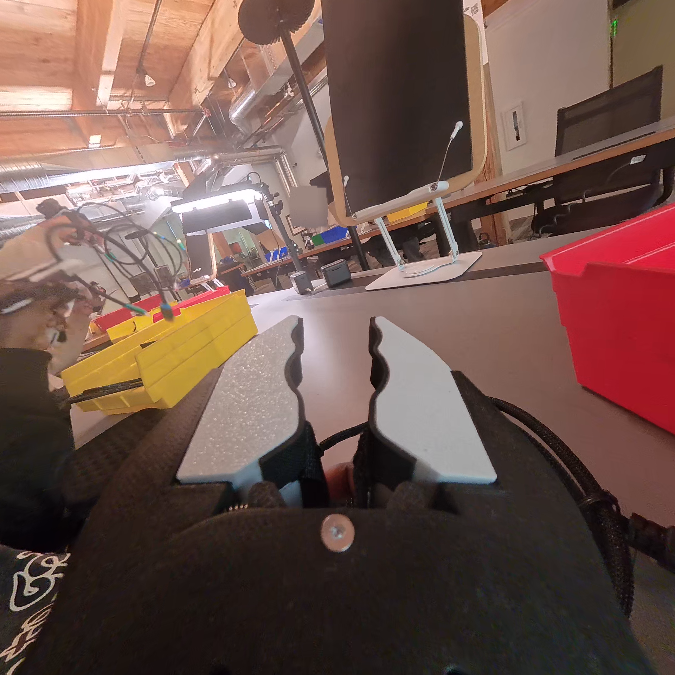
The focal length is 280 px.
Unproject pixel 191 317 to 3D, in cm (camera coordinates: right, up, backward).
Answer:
(-36.6, 5.0, -71.0)

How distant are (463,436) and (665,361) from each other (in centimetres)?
14.8

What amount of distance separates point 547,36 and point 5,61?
7246 mm

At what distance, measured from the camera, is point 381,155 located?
1.814 feet

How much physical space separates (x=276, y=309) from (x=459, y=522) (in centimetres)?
81.0

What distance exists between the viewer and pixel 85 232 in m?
0.460

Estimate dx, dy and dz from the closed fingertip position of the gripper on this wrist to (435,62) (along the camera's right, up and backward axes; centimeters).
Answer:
(15.5, 42.5, -30.2)

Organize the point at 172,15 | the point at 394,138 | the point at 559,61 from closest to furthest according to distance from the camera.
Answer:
the point at 394,138, the point at 172,15, the point at 559,61

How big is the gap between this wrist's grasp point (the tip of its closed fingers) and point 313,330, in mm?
399

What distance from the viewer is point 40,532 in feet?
0.871

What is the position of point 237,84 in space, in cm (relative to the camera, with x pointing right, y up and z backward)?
(-155.7, 394.2, -440.7)

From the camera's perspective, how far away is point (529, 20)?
15.063 ft

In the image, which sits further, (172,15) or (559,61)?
(559,61)

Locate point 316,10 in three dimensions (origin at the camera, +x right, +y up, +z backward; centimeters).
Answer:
(-20.4, 318.7, -275.9)

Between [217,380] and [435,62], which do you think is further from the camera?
[435,62]

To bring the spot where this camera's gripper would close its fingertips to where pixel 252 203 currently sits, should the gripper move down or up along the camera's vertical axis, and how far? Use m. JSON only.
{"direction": "up", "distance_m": 0.434}

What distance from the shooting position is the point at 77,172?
143.71 inches

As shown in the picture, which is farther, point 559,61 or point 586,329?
point 559,61

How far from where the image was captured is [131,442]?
34.5cm

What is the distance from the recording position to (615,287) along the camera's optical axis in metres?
0.147

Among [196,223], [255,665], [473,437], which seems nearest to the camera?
[255,665]

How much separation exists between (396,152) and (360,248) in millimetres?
1352

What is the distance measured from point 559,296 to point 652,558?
0.459 ft

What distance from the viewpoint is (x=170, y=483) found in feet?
0.200

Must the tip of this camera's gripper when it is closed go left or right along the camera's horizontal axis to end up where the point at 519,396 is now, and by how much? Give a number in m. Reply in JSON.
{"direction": "right", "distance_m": 0.144}

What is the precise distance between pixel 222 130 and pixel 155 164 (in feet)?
4.592

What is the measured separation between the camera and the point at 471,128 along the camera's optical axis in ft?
1.436
